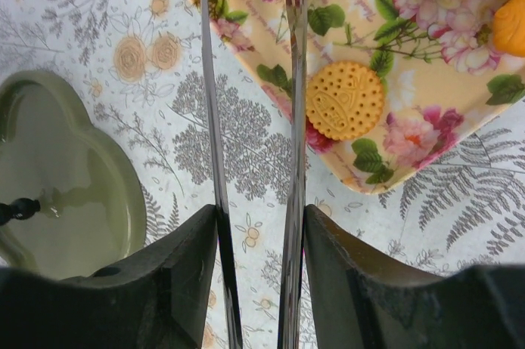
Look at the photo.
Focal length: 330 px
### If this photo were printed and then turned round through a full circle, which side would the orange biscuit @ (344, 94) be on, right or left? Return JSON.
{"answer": "right"}

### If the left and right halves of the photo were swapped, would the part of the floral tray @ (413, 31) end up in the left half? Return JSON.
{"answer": "yes"}

